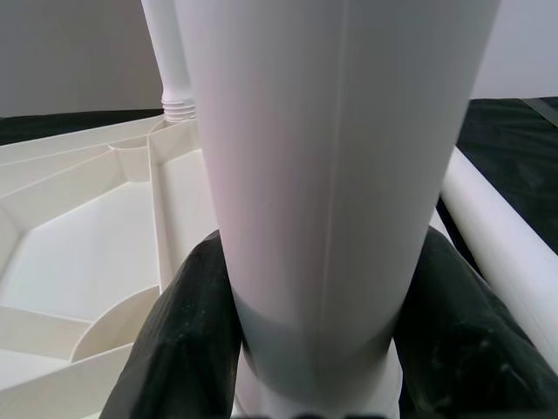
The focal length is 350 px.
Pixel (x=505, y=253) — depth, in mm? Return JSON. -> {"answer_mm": 181}
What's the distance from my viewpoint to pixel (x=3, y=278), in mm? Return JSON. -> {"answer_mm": 201}
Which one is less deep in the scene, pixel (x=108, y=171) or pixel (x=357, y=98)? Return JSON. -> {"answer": "pixel (x=357, y=98)"}
